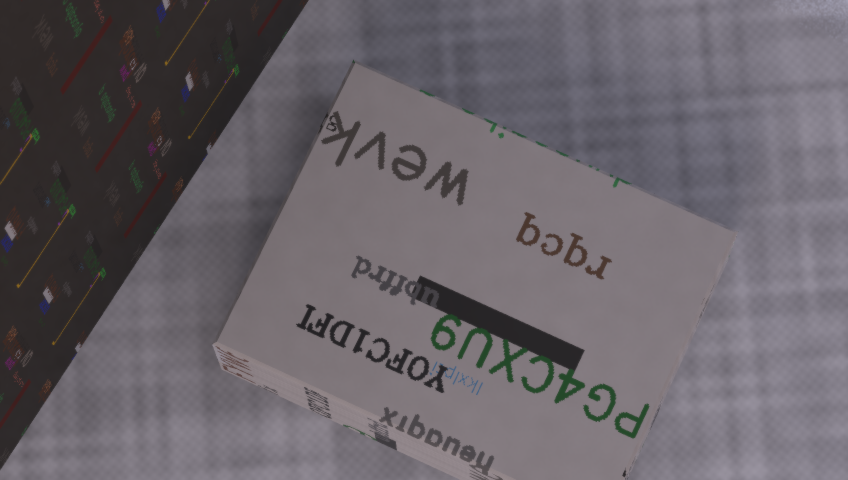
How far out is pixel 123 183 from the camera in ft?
2.093

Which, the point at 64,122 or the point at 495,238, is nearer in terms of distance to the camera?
the point at 64,122

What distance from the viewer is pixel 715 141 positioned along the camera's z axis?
694 millimetres

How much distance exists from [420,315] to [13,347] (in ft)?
0.290

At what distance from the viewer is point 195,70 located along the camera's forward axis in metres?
0.642

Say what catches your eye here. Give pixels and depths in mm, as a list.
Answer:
- box (471, 292): 657 mm

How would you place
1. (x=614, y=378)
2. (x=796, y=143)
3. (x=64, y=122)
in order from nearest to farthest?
(x=64, y=122) < (x=614, y=378) < (x=796, y=143)

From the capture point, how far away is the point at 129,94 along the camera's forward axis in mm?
604

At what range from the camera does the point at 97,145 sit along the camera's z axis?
60.3 cm

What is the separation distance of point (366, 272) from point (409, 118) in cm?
3.6

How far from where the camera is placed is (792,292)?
68.6 centimetres

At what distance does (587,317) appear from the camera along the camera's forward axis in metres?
0.656

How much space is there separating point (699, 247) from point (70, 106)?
0.512 feet

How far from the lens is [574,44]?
27.57 inches

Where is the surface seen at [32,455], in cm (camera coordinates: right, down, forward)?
(-8.7, 4.8, 67.8)

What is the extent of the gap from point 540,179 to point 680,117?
4.9 cm

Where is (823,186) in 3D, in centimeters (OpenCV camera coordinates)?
(9.0, -1.2, 69.1)

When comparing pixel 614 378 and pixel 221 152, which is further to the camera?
pixel 221 152
